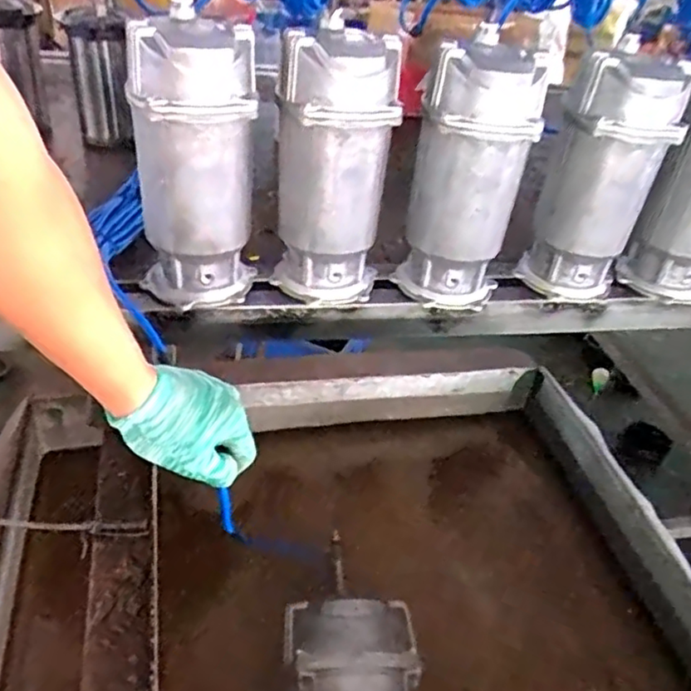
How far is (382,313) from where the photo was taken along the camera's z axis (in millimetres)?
811

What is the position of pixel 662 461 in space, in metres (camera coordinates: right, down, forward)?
(0.887, 0.325, 1.784)

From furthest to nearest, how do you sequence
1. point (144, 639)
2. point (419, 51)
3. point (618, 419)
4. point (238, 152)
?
point (618, 419)
point (419, 51)
point (238, 152)
point (144, 639)

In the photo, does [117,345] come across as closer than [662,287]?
Yes

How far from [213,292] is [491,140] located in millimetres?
362

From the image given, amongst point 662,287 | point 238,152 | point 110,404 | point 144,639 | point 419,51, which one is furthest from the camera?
point 419,51

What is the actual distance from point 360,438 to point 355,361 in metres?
0.092

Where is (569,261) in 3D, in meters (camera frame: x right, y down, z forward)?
(0.295, -0.111, 0.840)

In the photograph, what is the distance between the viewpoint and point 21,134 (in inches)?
13.92

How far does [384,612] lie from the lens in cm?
57.6

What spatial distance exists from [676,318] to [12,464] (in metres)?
0.862

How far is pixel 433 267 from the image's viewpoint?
2.631ft

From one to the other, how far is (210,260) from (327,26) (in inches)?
11.57

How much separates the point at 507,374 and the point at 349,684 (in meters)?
0.383

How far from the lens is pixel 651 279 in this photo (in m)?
0.895

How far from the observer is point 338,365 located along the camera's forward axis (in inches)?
28.35

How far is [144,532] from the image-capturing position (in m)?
0.502

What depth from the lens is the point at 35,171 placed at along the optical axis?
36.6 centimetres

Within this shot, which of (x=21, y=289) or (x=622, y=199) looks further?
(x=622, y=199)

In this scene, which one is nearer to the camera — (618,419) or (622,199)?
(622,199)

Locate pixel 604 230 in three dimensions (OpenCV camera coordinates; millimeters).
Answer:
(333, -148, 819)

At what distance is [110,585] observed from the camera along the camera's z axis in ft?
1.551

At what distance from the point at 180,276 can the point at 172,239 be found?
6.1cm
